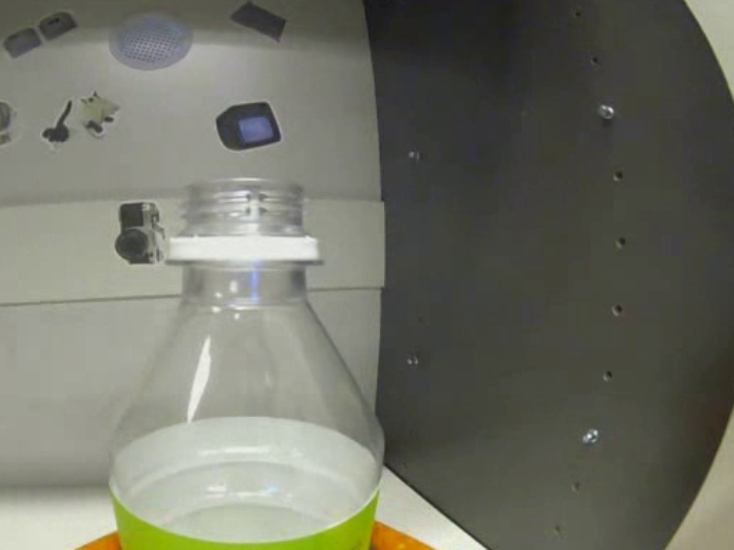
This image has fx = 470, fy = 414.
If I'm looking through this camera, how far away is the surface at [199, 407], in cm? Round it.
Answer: 8 centimetres, roughly.
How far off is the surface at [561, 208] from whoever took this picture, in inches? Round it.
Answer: The surface at [561, 208] sits about 9 inches away.
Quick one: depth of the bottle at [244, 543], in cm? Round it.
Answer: About 7 centimetres from the camera.
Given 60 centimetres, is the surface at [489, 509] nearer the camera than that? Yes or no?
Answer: yes
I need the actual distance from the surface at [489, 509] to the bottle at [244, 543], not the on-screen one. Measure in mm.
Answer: roughly 222 millimetres
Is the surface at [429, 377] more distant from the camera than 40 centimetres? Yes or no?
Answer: no
